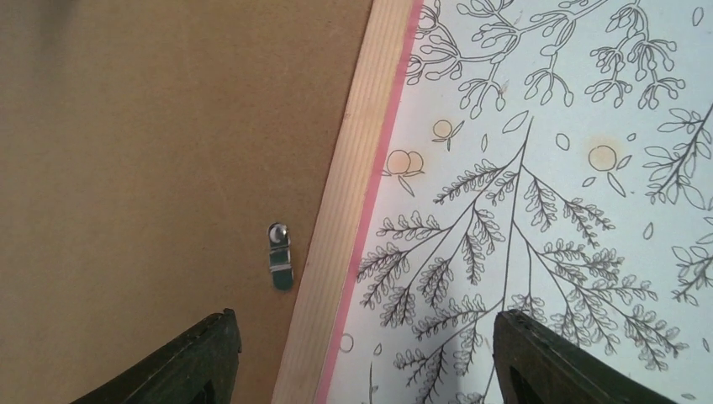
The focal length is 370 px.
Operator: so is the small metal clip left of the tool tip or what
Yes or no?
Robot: Yes.
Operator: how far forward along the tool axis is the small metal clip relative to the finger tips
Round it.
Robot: About 3 centimeters.
